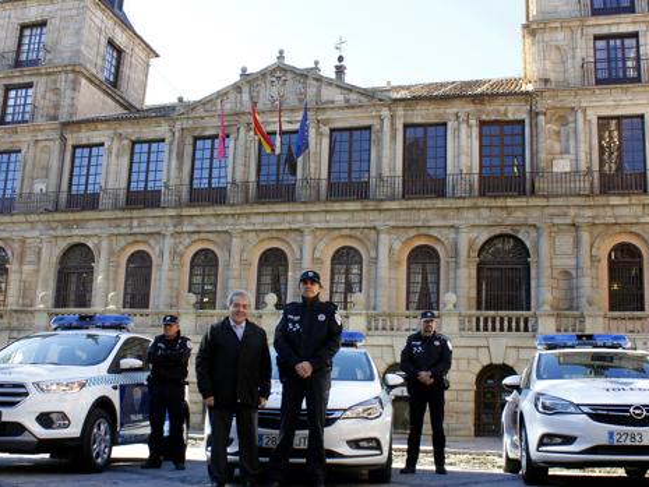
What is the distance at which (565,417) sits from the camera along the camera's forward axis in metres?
7.77

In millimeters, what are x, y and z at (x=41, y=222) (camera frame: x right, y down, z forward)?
(-10757, -795, 29768)

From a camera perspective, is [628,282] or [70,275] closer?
[628,282]

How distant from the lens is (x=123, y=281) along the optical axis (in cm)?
2879

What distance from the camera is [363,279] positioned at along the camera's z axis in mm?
26096

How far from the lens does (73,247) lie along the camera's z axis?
29675 mm

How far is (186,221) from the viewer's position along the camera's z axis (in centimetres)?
2798

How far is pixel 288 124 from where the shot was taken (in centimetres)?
2813

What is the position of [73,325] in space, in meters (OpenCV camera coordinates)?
(-3.75, 1.23, 11.70)

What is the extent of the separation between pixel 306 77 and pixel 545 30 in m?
8.45

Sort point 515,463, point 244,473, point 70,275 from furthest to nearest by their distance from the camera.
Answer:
point 70,275, point 515,463, point 244,473

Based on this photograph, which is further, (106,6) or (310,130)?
(106,6)

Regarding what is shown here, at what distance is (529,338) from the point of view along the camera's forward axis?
20766 millimetres

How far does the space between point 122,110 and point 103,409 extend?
91.1 feet

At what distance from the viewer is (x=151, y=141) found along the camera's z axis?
30236 mm

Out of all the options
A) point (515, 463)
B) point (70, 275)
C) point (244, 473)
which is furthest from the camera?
point (70, 275)

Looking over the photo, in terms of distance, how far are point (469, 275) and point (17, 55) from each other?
21603mm

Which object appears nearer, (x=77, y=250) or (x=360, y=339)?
(x=360, y=339)

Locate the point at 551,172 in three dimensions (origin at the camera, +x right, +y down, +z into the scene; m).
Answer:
(7.39, -2.31, 25.27)

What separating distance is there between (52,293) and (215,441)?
2386 cm

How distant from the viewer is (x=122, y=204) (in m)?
29.4

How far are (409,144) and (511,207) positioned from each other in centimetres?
437

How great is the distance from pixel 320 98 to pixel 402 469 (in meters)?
19.7
